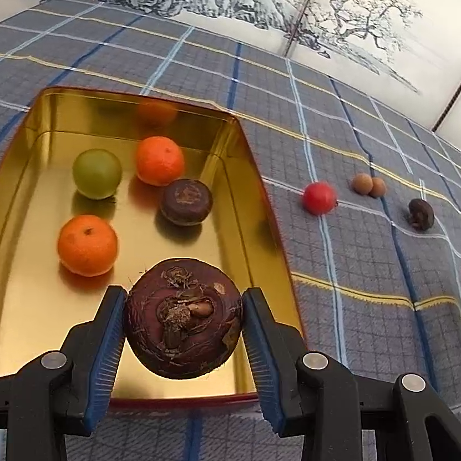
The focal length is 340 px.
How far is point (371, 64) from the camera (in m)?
0.72
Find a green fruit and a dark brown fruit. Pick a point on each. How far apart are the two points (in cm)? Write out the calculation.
Green fruit: at (96, 167), depth ≈ 23.7 cm
Dark brown fruit: at (182, 315), depth ≈ 10.3 cm
Difference across the image ≈ 8.7 cm
Depth difference = 23.7 - 10.3 = 13.4 cm
Distance = sqrt(difference across the image^2 + depth difference^2) = sqrt(8.7^2 + 13.4^2) = 16.0 cm
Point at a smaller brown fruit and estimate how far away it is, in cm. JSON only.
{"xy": [361, 182], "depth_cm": 35.4}
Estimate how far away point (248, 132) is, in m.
0.39
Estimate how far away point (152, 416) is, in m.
0.16
